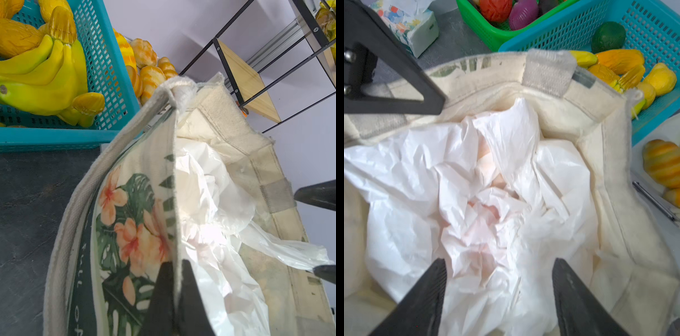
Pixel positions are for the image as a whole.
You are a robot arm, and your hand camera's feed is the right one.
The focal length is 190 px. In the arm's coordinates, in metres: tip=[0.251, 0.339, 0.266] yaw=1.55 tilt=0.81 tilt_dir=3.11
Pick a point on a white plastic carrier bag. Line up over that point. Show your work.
White plastic carrier bag: pixel (431, 174)
Spot straight below the gripper: (495, 252)
Gap right in the picture ≈ -0.053 m
Gap up in the picture ≈ 0.060 m
Picture right, in the arm's axes = (cos(yaw), sin(yaw)) = (cos(1.55), sin(1.55)) = (0.021, 1.000)
Picture up, in the arm's axes = (-sin(yaw), cos(yaw)) = (-1.000, 0.021)
Move = gap right · picture right + gap up · picture up = -0.053 · (0.021, 1.000) + 0.060 · (-1.000, 0.021) = (-0.061, -0.052) m
Target = tip + move = (0.251, 0.339) + (-0.061, -0.052) = (0.190, 0.287) m
Length of the move = √((-0.061)² + (-0.052)²) = 0.080 m
Lined up to begin with (within 0.02 m)? 0.080 ≥ 0.02, so no
